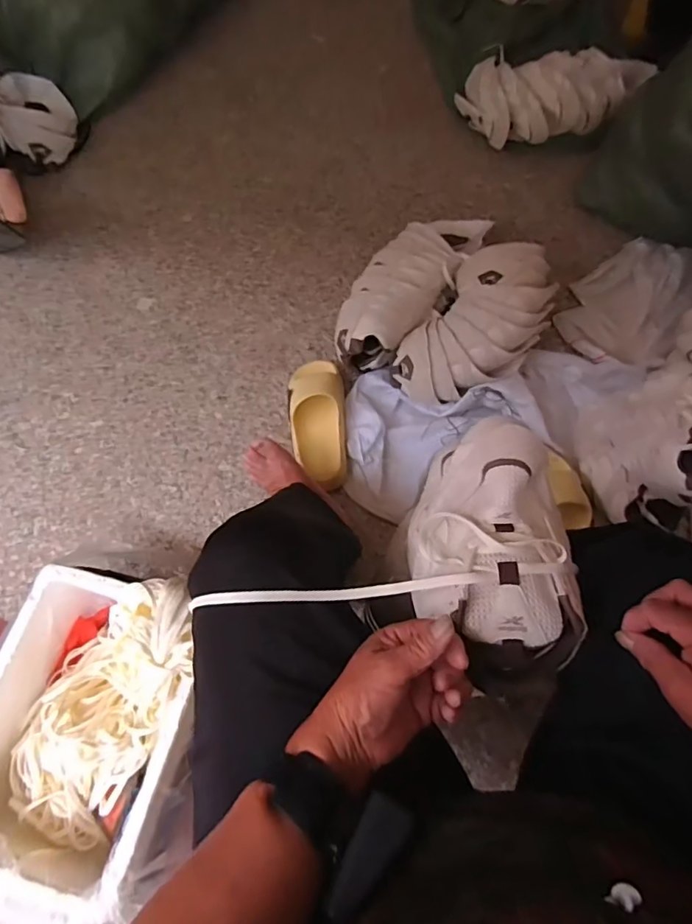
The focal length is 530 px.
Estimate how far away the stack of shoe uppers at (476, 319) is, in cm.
96.4
